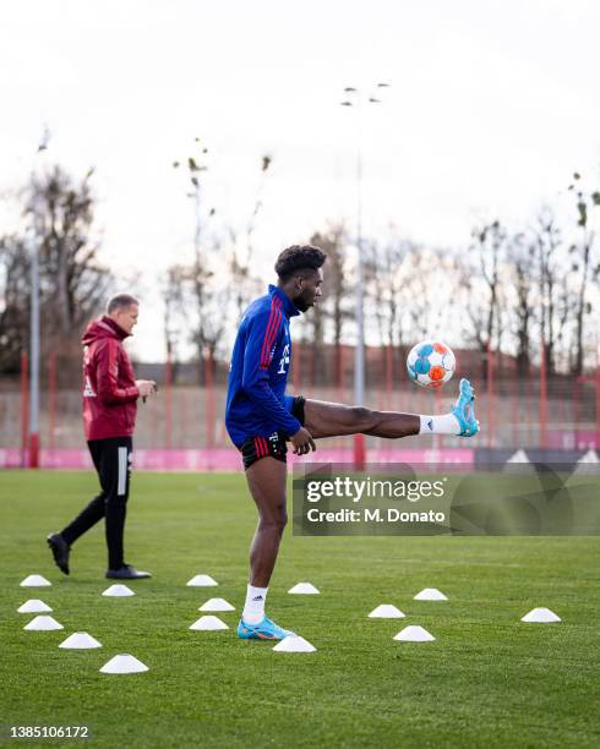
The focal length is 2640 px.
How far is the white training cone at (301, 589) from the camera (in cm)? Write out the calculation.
Opposite edges: (287, 592), (319, 592)
True span ≈ 23.2 cm
Span in pixels = 319 - 287 = 32 px
Depth = focal length * true span / span in pixels = 2640 * 23.2 / 32 = 1914.0 cm
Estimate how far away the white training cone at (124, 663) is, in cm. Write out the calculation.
Opposite edges: (100, 668), (149, 668)
True span ≈ 22.9 cm
Span in pixels = 149 - 100 = 49 px
Depth = focal length * true span / span in pixels = 2640 * 22.9 / 49 = 1233.8 cm
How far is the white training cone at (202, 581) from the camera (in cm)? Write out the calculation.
Opposite edges: (186, 583), (218, 583)
True span ≈ 24.3 cm
Span in pixels = 218 - 186 = 32 px
Depth = focal length * true span / span in pixels = 2640 * 24.3 / 32 = 2004.8 cm
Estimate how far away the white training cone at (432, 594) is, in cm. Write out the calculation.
Opposite edges: (413, 598), (447, 598)
True span ≈ 23.3 cm
Span in pixels = 447 - 413 = 34 px
Depth = focal length * true span / span in pixels = 2640 * 23.3 / 34 = 1809.2 cm
